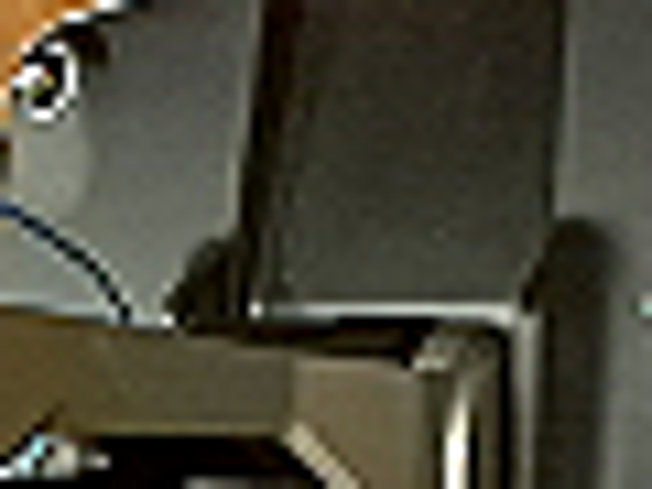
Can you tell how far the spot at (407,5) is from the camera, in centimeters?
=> 60.8 cm
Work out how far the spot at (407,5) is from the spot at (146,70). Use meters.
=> 0.175 m
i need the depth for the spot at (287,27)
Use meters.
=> 0.635 m
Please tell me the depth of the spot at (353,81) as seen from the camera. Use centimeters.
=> 61.2 cm
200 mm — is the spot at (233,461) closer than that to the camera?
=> No
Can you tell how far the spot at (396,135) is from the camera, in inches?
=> 22.8 in
